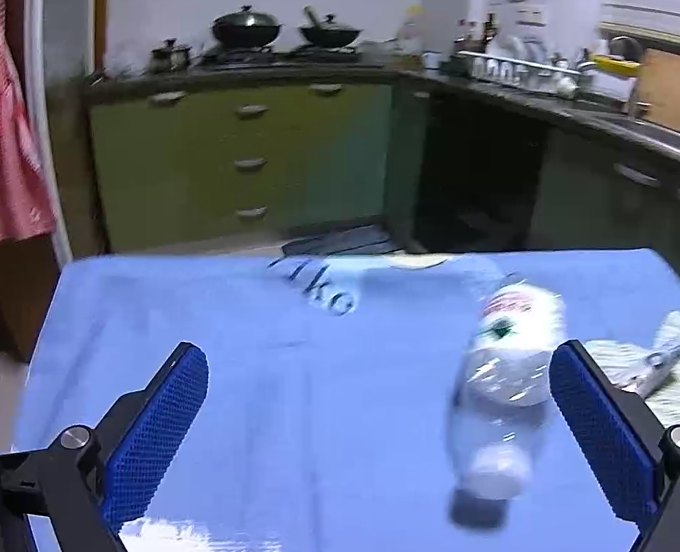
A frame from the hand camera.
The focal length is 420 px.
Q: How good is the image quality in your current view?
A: The picture is somewhat blurry, with a bright glare near the bottom left.
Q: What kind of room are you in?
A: A kitchen.
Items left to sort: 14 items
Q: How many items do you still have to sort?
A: I still have 14 items to sort.
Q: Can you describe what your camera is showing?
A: A clear plastic bottle lies on a blue-covered table between my two blue-padded gripper fingers, with green kitchen cabinets and pans on a stove in the background.
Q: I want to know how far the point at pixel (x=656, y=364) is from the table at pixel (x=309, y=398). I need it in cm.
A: 25.8
